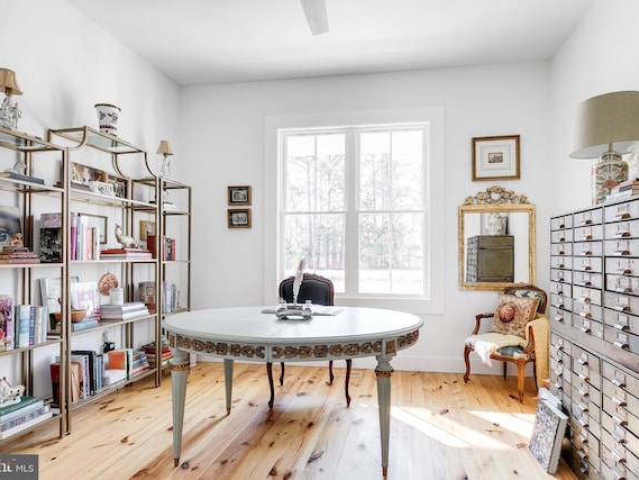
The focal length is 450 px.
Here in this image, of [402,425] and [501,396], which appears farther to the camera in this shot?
[501,396]

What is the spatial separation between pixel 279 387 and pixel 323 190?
6.70ft

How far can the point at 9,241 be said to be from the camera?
278cm

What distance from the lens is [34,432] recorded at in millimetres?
2899

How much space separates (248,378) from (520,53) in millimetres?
3934

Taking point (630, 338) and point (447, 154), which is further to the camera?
point (447, 154)

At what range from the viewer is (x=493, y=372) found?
4.26 m

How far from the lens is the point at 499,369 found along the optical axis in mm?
4260

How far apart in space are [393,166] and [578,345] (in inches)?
105

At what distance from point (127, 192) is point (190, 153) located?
1173 millimetres

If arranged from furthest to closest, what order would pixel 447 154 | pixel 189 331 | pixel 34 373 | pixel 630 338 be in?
pixel 447 154
pixel 34 373
pixel 189 331
pixel 630 338

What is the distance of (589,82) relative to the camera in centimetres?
340

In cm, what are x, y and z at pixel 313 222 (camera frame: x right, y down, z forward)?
(-6, -19, 478)

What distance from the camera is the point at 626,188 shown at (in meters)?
2.13

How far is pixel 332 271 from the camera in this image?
15.4ft

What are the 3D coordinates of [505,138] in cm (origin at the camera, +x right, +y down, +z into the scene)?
(180, -97, 430)

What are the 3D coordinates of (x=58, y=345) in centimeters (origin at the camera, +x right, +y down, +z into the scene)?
(-189, 77, 324)

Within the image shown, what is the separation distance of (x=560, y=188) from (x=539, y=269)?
79 cm

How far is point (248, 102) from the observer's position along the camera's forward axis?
4.86 meters

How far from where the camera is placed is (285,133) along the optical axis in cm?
485

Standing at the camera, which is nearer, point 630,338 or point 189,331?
point 630,338

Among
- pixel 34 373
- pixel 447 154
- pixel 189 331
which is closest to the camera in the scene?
pixel 189 331

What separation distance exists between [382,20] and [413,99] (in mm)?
1058
